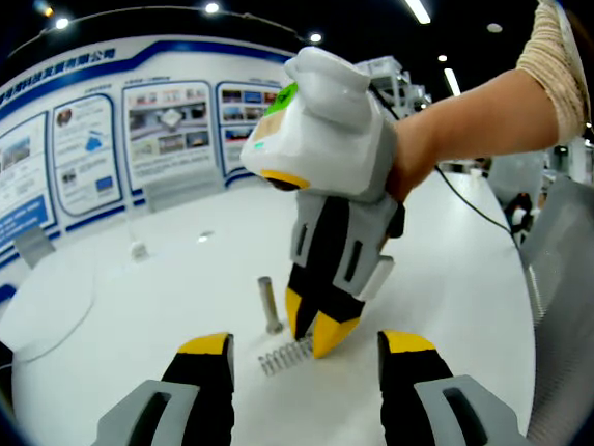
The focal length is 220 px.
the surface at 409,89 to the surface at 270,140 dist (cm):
318.8
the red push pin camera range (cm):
Not visible.
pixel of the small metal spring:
284,358
